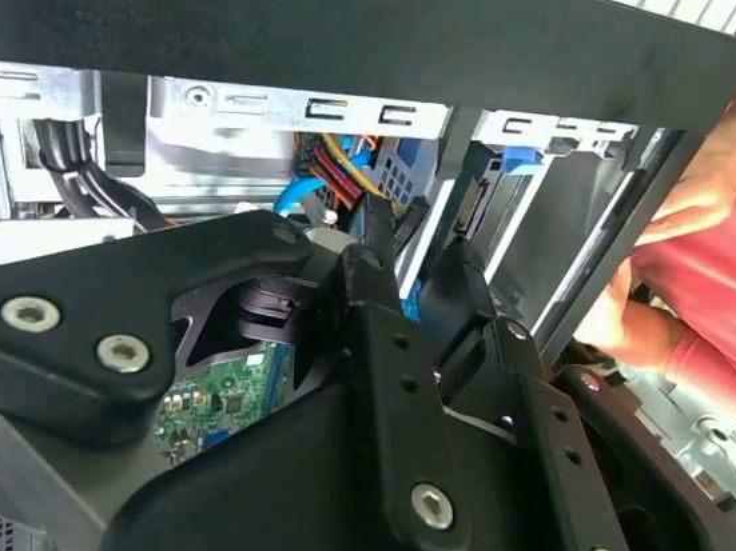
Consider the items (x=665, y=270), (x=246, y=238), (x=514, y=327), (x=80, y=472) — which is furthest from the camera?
(x=665, y=270)

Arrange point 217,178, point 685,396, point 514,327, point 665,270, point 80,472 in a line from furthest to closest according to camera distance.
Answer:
point 685,396
point 665,270
point 217,178
point 514,327
point 80,472

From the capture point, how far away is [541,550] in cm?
7.3

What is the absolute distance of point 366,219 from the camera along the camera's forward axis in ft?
0.49

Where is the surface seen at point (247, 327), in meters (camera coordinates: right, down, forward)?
(-0.025, 0.011, 0.110)

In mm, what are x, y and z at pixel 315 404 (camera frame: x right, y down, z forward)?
(-8, 20, 82)

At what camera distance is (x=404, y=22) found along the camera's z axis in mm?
128

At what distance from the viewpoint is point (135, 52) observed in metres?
0.11

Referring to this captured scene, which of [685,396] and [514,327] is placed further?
[685,396]

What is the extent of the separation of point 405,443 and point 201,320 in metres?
0.05

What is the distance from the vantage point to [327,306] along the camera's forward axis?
11.3 cm

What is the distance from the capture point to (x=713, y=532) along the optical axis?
0.287 ft

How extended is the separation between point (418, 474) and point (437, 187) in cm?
15.7

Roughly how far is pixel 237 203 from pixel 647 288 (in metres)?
0.73

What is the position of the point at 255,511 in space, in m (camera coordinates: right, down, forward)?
(-0.013, 0.028, 0.063)

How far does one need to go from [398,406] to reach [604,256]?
20.0 centimetres

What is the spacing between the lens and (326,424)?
79mm

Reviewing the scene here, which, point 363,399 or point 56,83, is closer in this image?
point 363,399

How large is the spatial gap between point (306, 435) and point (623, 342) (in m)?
0.70

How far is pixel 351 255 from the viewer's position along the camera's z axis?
0.396ft

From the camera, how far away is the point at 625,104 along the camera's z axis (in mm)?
182

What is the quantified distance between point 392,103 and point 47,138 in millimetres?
92

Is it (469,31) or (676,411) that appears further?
(676,411)
